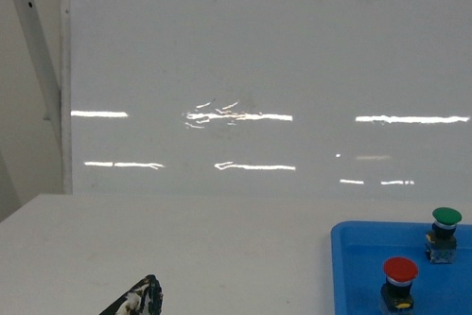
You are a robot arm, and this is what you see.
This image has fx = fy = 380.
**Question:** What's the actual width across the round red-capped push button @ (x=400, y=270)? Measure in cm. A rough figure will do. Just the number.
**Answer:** 4

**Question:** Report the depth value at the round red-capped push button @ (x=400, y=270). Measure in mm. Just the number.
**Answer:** 423

